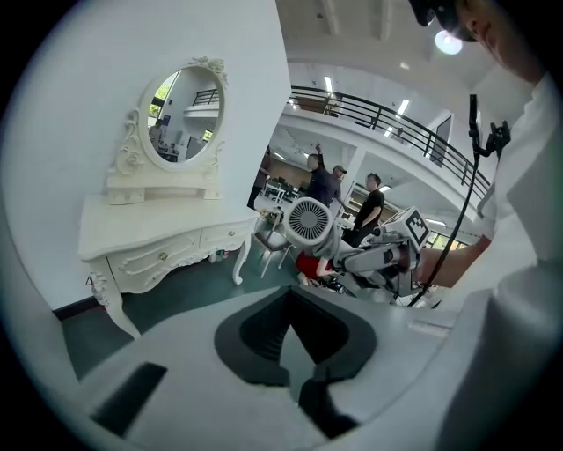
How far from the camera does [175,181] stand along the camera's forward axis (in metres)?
0.659

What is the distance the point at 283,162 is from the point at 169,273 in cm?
463.4

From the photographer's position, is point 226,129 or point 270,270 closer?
point 226,129

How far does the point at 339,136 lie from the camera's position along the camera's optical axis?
2557 mm

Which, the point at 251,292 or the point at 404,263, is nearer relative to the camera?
the point at 404,263

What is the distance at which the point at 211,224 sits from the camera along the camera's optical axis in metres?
0.615

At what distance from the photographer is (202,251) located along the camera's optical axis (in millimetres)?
653

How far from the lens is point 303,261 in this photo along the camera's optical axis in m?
1.637

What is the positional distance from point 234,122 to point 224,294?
4.692ft

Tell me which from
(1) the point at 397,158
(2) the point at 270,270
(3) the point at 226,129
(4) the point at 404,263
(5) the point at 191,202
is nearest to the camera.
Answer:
(4) the point at 404,263

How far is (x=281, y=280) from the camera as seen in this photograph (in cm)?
154.0

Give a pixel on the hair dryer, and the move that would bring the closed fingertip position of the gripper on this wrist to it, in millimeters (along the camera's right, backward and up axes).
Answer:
(307, 222), offset (29, -91, 57)

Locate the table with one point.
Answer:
[149, 220]

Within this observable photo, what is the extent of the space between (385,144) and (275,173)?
348.3cm

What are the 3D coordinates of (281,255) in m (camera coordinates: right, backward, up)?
(-0.040, -2.027, -0.485)

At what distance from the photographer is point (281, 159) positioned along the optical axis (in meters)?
4.574

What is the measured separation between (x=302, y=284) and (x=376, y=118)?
3817 millimetres

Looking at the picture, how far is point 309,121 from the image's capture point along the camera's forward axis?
273.6 cm

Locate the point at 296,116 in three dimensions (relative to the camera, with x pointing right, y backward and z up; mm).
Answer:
(334, -2797, 2721)
